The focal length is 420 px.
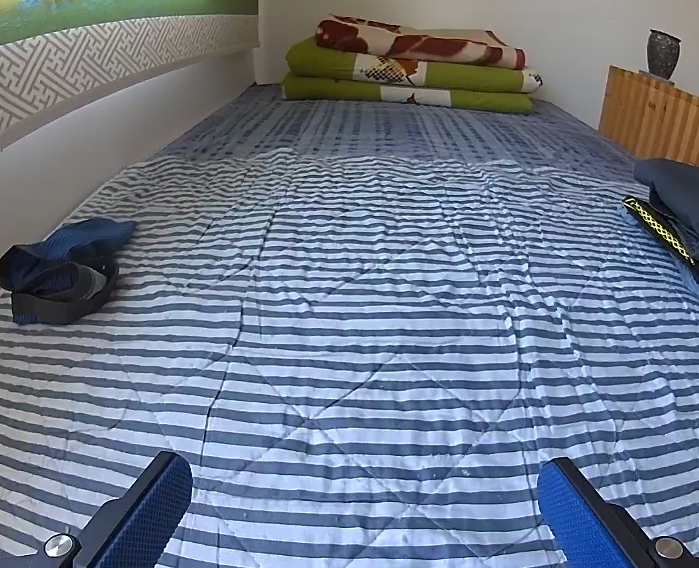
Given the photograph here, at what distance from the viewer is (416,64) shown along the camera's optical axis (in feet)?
4.192

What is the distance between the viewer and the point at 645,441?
0.283 metres

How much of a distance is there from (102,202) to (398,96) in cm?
102.4

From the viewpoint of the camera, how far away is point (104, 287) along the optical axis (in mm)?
442

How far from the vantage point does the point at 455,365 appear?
1.206 feet

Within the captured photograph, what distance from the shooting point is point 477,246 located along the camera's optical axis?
0.531 meters

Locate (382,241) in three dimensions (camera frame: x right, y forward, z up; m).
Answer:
(0.042, 0.539, 0.055)

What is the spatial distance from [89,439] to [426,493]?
0.286 metres

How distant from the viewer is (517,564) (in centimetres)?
21.3

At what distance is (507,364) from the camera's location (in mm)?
365

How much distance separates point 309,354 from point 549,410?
0.222m

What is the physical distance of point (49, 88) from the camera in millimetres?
500

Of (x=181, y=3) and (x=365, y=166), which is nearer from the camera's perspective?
(x=365, y=166)

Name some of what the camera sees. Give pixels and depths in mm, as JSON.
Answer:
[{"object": "blue-and-white striped quilt", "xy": [363, 311], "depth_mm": 424}, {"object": "crumpled dark blue small garment", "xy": [57, 272], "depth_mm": 405}]

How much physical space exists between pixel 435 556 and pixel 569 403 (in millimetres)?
184

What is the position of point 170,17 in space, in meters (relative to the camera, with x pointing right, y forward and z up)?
(-0.456, 0.847, 0.696)

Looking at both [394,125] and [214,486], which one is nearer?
[214,486]

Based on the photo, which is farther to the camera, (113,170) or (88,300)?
(113,170)
